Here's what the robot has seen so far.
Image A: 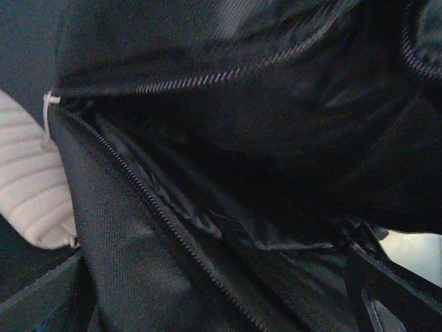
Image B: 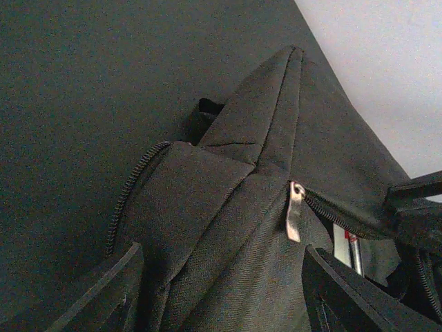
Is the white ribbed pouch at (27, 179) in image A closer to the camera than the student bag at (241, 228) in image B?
No.
